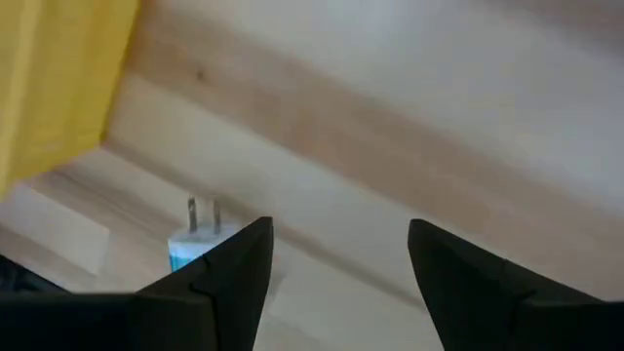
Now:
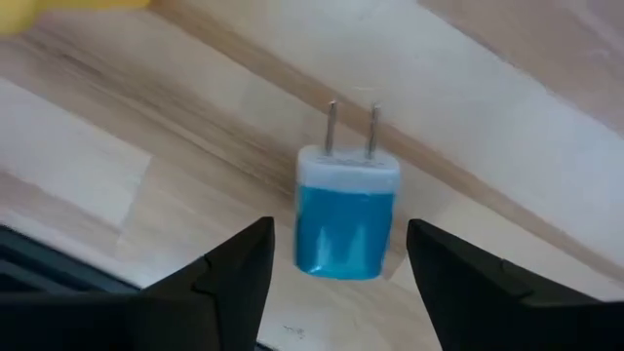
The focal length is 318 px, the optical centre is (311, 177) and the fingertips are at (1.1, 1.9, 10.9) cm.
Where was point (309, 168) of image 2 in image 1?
[173, 246]
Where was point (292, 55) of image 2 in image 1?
[184, 168]
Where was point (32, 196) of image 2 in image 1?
[49, 255]
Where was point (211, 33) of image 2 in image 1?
[138, 158]
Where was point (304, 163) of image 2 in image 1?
[170, 243]
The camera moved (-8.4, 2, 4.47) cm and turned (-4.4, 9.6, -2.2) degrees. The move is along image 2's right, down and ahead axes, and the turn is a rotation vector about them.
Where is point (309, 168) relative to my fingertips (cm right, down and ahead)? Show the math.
Match in image 1: (173, 246)
Lens distortion: small
Corrected for the turn = (173, 246) rotated by (4.4, -9.6, 2.2) degrees = (104, 219)
Parallax in x = 104 − 309 = -205 px
Pixels from centre = 104 − 311 = -207 px
Depth = (focal length × move right − pixels from centre × move ahead) ÷ parallax = (318 × (-8.4) − (-207) × 4.47) ÷ (-205) = (-2671.2 − (-925.29)) ÷ (-205) = -1745.91 ÷ (-205) = 8.5 cm
Right of the camera = (x − centre x) × depth ÷ focal length = (309 − 311) × 8.5 ÷ 318 = -0.1 cm
Down from the camera = (y − centre y) × depth ÷ focal length = (168 − 177) × 8.5 ÷ 318 = -0.2 cm
Offset = (right, down, depth) − fingertips = (-0.1, -0.2, 8.5) − (1.1, 1.9, 10.9) = (-1.2, -2.1, -2.4) cm
Between the fingers? no
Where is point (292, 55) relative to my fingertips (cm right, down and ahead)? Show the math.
Match in image 1: (184, 168)
Lens distortion: small
Corrected for the turn = (184, 168) rotated by (4.4, -9.6, 2.2) degrees = (117, 135)
Parallax in x = 117 − 292 = -175 px
Pixels from centre = 117 − 311 = -194 px
Depth = (focal length × move right − pixels from centre × move ahead) ÷ parallax = (318 × (-8.4) − (-194) × 4.47) ÷ (-175) = (-2671.2 − (-867.18)) ÷ (-175) = -1804.02 ÷ (-175) = 10.3 cm
Right of the camera = (x − centre x) × depth ÷ focal length = (292 − 311) × 10.3 ÷ 318 = -0.6 cm
Down from the camera = (y − centre y) × depth ÷ focal length = (55 − 177) × 10.3 ÷ 318 = -4.0 cm
Offset = (right, down, depth) − fingertips = (-0.6, -4.0, 10.3) − (1.1, 1.9, 10.9) = (-1.7, -5.9, -0.6) cm
Between the fingers? no
